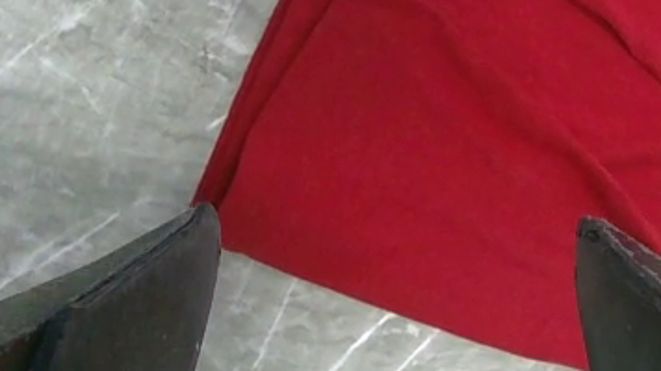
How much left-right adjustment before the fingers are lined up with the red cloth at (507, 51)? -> right 4.6 centimetres
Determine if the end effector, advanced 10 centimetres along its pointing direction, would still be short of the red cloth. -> yes
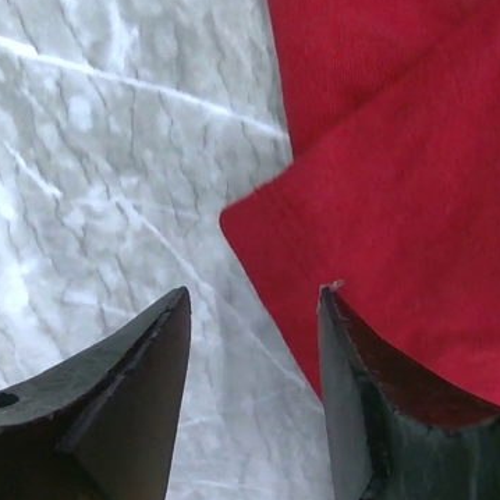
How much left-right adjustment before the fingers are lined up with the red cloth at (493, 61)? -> right 6.0 centimetres
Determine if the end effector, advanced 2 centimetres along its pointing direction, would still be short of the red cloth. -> yes
